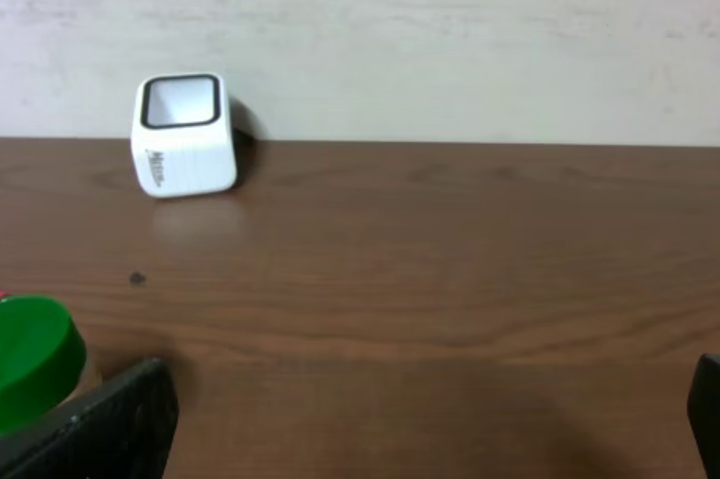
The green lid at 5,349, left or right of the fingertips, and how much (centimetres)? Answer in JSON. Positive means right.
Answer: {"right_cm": -17}
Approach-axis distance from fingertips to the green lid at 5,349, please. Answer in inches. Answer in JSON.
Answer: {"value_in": 4}
